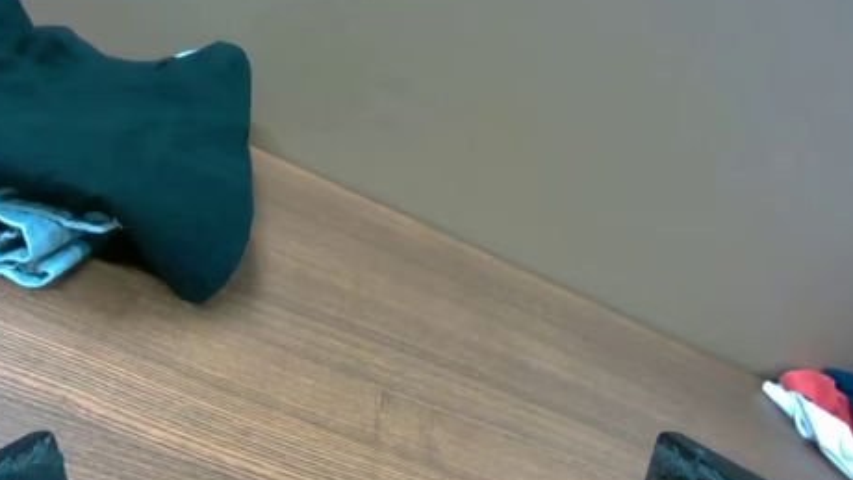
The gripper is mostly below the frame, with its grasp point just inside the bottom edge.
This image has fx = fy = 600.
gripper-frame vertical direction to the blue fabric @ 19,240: down
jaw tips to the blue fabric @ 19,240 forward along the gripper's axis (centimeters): 22.6
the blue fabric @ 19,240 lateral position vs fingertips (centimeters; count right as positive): -18.7
